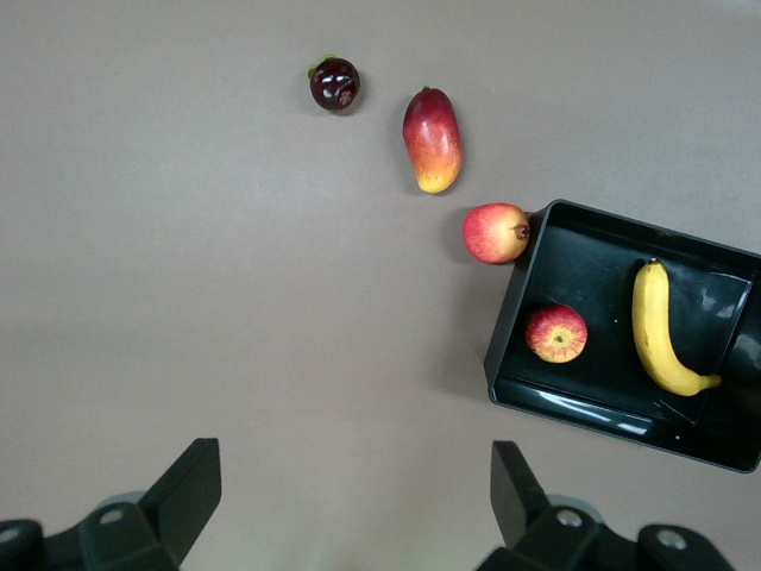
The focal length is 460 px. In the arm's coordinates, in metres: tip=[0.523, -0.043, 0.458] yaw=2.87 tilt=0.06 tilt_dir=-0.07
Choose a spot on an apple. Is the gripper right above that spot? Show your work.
Apple: at (495, 228)
Spot straight below the gripper: (396, 302)
Gap right in the picture ~ 0.117 m
Gap up in the picture ~ 0.094 m
Picture right, in the arm's axes = (cos(yaw), sin(yaw)) = (cos(2.87), sin(2.87)) = (-0.963, 0.268)
Picture up, in the arm's axes = (-sin(yaw), cos(yaw)) = (-0.268, -0.963)
Move = gap right * picture right + gap up * picture up = 0.117 * (-0.963, 0.268) + 0.094 * (-0.268, -0.963) = (-0.138, -0.059) m
Target = tip + move = (0.523, -0.043) + (-0.138, -0.059) = (0.385, -0.102) m
Distance to move = sqrt((-0.138)**2 + (-0.059)**2) = 0.150 m
Lined up (within 0.02 m)? 0.150 >= 0.02, so no
